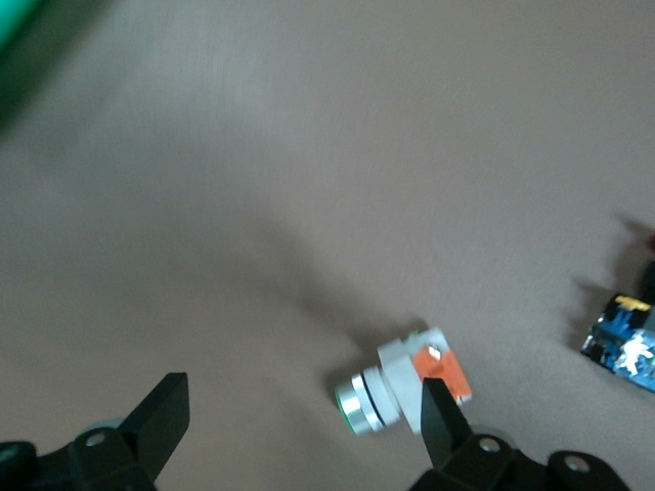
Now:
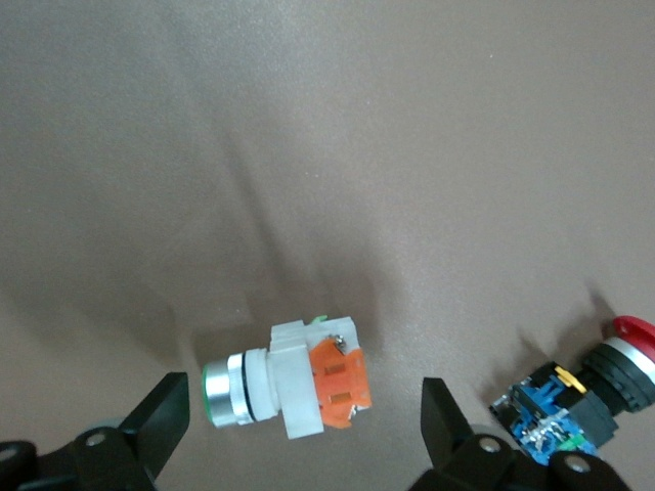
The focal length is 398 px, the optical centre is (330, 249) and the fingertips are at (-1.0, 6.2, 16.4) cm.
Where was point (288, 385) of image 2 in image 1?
[403, 390]
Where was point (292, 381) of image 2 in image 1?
[405, 386]
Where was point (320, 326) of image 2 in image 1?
[415, 339]
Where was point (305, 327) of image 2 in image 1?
[403, 343]
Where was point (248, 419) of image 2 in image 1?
[380, 426]
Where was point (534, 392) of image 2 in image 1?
[611, 324]
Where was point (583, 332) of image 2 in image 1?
[634, 257]
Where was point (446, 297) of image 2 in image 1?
[499, 279]
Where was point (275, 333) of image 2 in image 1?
[381, 352]
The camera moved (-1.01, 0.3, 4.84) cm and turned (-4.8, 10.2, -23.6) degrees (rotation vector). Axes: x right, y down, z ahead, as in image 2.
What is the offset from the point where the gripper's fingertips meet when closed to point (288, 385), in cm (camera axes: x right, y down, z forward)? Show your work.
Same point in image 1: (403, 390)
Lens distortion: small
Without the rotation = (403, 390) rotated by (4.8, -10.2, 23.6) degrees = (279, 356)
Parallax in y = 356 − 385 = -29 px
Pixels from centre = 356 − 249 = 107 px
Depth = (focal length × move down − pixels from centre × move ahead) / parallax = (398 × 0.3 − 107 × 4.84) / (-29) = (119.4 − 517.88) / (-29) = -398.48 / (-29) = 13.7 cm
Right of the camera = (x − centre x) × depth / focal length = (288 − 330) × 13.7 / 398 = -1.4 cm
Down from the camera = (y − centre y) × depth / focal length = (385 − 249) × 13.7 / 398 = 4.7 cm
Offset = (right, down, depth) − fingertips = (-1.4, 4.7, 13.7) − (-1.0, 6.2, 16.4) = (-0.4, -1.5, -2.7) cm
Would the fingertips close on that exact spot? maybe
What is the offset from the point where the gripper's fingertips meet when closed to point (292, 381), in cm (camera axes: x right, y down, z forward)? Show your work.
Same point in image 1: (405, 386)
Lens distortion: small
Without the rotation = (405, 386) rotated by (4.8, -10.2, 23.6) degrees = (282, 354)
Parallax in y = 354 − 381 = -27 px
Pixels from centre = 354 − 249 = 105 px
Depth = (focal length × move down − pixels from centre × move ahead) / parallax = (398 × 0.3 − 105 × 4.84) / (-27) = (119.4 − 508.2) / (-27) = -388.8 / (-27) = 14.4 cm
Right of the camera = (x − centre x) × depth / focal length = (292 − 330) × 14.4 / 398 = -1.4 cm
Down from the camera = (y − centre y) × depth / focal length = (381 − 249) × 14.4 / 398 = 4.8 cm
Offset = (right, down, depth) − fingertips = (-1.4, 4.8, 14.4) − (-1.0, 6.2, 16.4) = (-0.4, -1.4, -2.0) cm
Would the fingertips close on that exact spot? maybe
